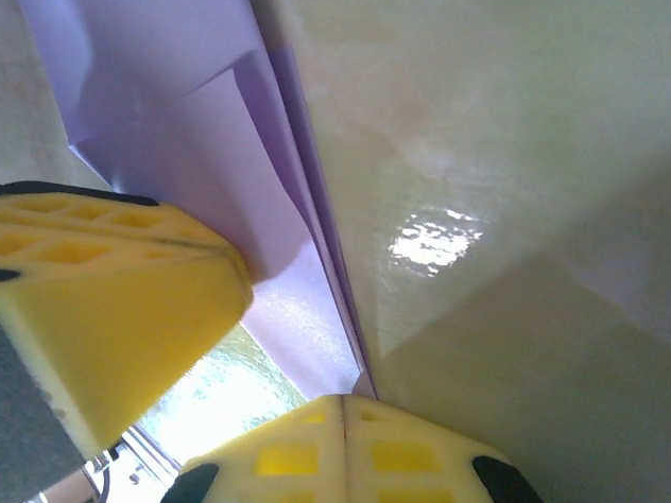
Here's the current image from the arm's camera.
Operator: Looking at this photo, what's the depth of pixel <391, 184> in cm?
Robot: 6.3 centimeters
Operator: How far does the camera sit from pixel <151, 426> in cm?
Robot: 23.8 centimeters
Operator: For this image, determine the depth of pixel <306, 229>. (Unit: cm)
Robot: 8.0 centimeters
